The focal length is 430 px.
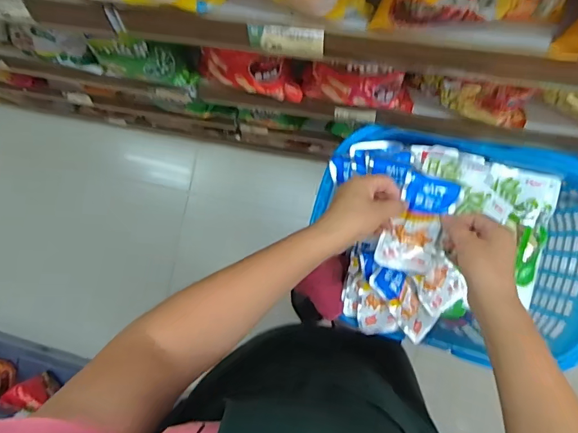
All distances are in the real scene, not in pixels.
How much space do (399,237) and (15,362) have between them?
1270mm

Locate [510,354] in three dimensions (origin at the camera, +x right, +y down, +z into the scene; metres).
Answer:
(0.214, 0.134, 0.427)

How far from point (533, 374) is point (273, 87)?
0.438m

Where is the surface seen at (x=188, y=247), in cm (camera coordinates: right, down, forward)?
(-33.1, 10.1, 139.8)

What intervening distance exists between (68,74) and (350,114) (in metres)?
0.518

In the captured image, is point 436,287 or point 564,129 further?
point 436,287

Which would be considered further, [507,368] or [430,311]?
[430,311]

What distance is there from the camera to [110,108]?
1.133m

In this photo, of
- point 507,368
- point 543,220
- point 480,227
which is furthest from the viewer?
point 543,220

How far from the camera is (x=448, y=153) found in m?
0.628

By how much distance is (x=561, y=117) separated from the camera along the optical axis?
1.840 ft

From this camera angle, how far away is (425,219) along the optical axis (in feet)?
1.748

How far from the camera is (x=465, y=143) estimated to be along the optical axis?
65.0cm

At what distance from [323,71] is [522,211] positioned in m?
0.366

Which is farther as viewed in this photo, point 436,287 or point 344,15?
point 436,287

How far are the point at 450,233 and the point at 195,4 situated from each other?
1.191ft

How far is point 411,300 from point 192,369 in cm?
35.8

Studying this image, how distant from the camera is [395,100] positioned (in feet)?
1.887

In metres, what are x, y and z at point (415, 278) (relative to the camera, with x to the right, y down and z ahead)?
(0.183, 0.089, 0.634)

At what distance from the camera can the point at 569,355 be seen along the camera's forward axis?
1.971ft

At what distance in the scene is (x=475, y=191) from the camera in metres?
0.611

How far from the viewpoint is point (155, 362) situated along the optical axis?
0.356m

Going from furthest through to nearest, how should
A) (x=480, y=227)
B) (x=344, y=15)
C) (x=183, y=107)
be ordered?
(x=183, y=107), (x=480, y=227), (x=344, y=15)
